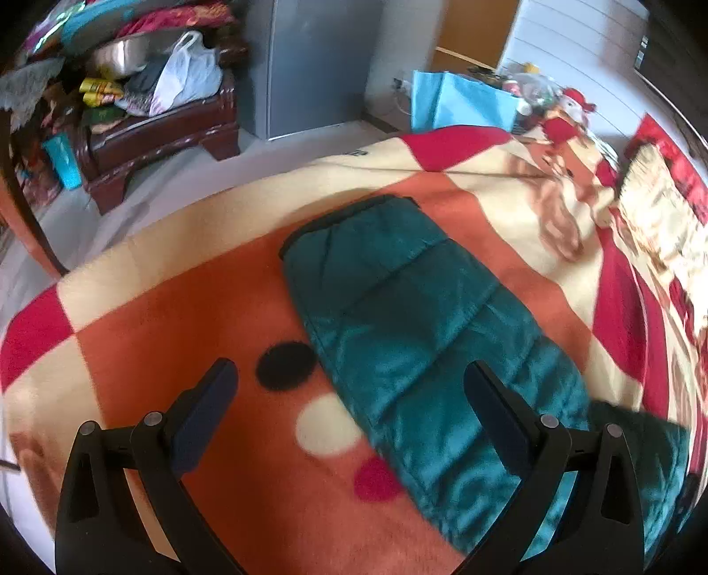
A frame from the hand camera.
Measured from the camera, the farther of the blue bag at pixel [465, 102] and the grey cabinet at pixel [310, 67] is the grey cabinet.
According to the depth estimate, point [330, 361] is 13.3 centimetres from the camera.
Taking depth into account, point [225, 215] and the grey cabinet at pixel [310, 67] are 111.0 centimetres apart.
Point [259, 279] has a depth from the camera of 16.4 centimetres.
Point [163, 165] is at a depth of 96.1 centimetres.
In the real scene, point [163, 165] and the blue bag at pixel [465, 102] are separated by 125.3 centimetres, point to point.
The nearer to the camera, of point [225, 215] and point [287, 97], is point [225, 215].
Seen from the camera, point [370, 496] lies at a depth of 10.6 centimetres.
